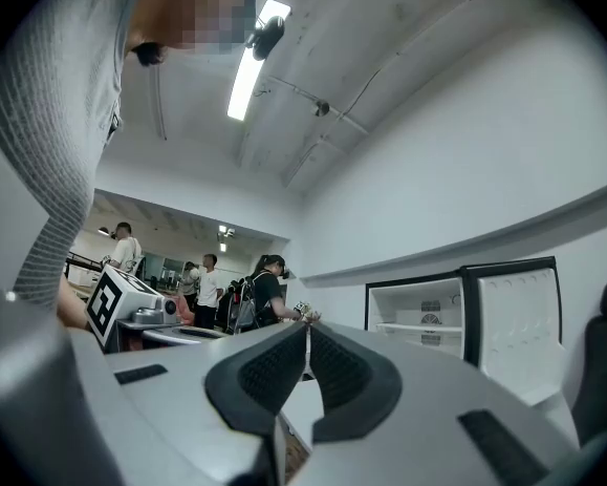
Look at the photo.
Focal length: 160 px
Work out how far pixel (x=262, y=165) is from pixel (x=166, y=247). [m] 3.7 meters
Checking: how far is pixel (x=437, y=157) from my camera right now? [m] 0.9 meters
I want to know how far pixel (x=281, y=248) is from the camera. [m] 3.0 meters
Looking at this photo, what's the depth of pixel (x=261, y=211)? [m] 2.6 meters
How far do you reckon pixel (x=437, y=157) is from pixel (x=328, y=172)? [m] 1.8 meters
Depth reading at pixel (x=166, y=247)? [m] 3.8 meters
Depth estimate for pixel (x=287, y=167), please. [m] 2.7 meters
Please tell me the depth of pixel (x=262, y=165) as seen from the camera. [m] 2.7 meters
